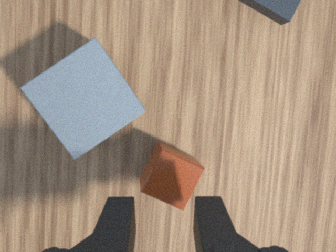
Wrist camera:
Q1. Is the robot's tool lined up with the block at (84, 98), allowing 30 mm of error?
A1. No.

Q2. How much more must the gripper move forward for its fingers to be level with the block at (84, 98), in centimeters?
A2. ~1.9 cm.

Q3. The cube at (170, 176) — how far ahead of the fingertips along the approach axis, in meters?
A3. ~0.022 m.

